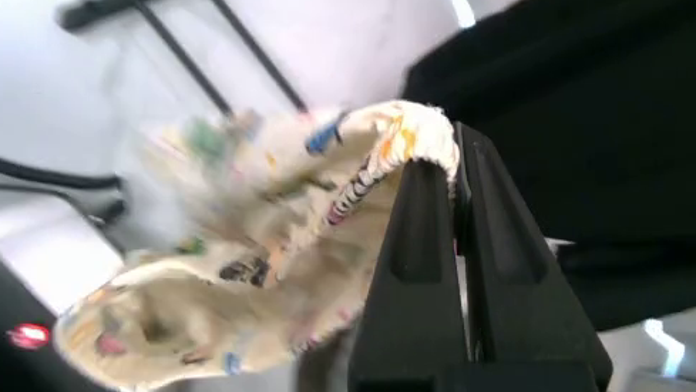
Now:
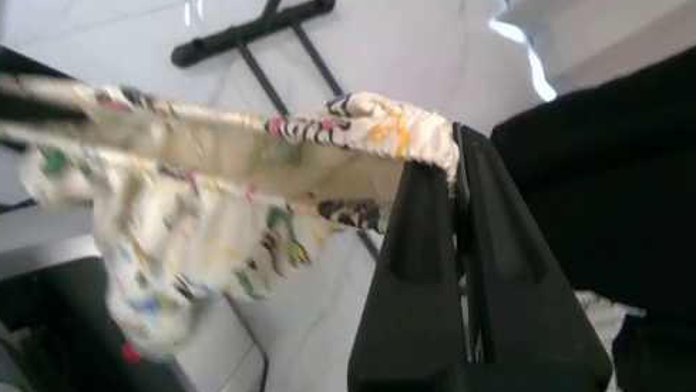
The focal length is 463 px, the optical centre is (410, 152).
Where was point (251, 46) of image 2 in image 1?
[153, 6]
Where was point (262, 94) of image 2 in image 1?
[175, 61]
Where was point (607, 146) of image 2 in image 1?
[516, 74]
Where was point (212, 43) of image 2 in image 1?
[108, 5]
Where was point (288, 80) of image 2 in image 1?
[199, 41]
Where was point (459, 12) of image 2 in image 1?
out of view
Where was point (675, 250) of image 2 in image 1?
[579, 169]
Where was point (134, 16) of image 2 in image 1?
out of view
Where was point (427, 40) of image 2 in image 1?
out of view
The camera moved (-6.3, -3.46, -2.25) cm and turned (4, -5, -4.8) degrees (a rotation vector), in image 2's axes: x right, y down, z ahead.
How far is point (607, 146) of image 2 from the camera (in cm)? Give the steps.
In image 1: (516, 74)
Lens distortion: small
Corrected for the turn = (516, 74) rotated by (-4, 5, 4.8) degrees = (563, 116)
Disparity in x = 563 - 607 = -44 px
Pixels from centre = 563 - 410 = 153 px
Depth = (focal length × move right - pixels from centre × move ahead) / disparity = (463 × (-6.3) - 153 × (-2.25)) / (-44) = (-2916.9 - (-344.25)) / (-44) = -2572.65 / (-44) = 58.5 cm
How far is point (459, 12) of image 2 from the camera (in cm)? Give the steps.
In image 1: out of view, so can't triangulate
Estimated depth ≈ 134.1 cm
